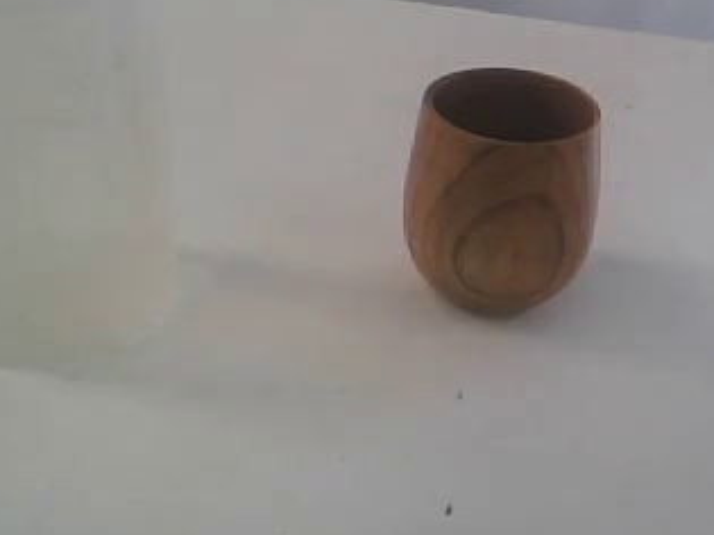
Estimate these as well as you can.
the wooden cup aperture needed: 71 mm
